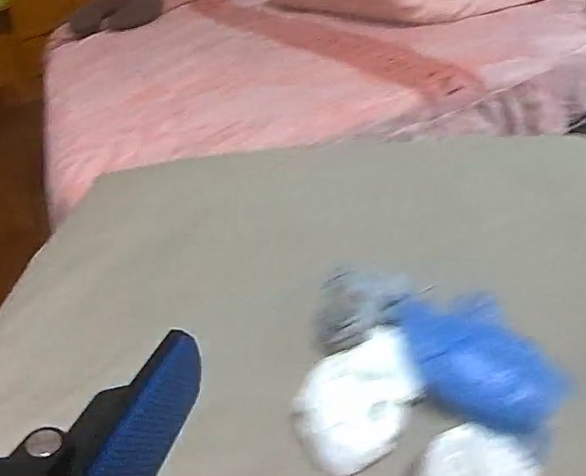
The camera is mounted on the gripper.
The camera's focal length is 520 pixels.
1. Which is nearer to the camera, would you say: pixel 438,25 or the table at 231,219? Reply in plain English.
Measured from the camera, the closer of pixel 438,25 and the table at 231,219 is the table at 231,219.
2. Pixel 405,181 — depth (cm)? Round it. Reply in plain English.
In this image, the depth of pixel 405,181 is roughly 46 cm.
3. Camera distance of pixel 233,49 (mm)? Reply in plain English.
Along the camera's viewing axis, pixel 233,49 is 1140 mm out.
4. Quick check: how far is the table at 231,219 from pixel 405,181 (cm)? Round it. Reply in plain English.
The distance separating the table at 231,219 and pixel 405,181 is roughly 16 cm.
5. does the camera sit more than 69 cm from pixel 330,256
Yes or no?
No
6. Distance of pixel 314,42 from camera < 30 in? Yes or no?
No
